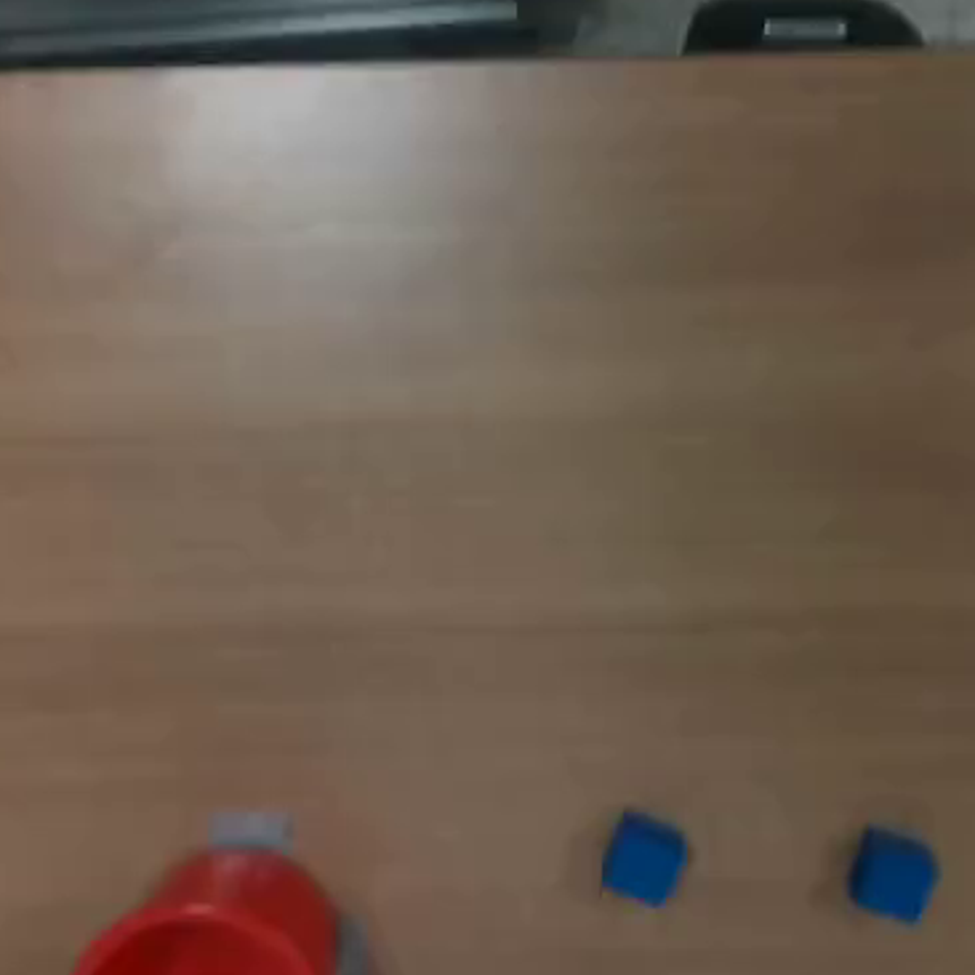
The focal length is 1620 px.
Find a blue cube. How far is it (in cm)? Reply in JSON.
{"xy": [648, 848], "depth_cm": 62.8}
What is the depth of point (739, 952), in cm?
66.4
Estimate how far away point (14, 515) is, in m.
0.630
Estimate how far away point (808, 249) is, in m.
0.609
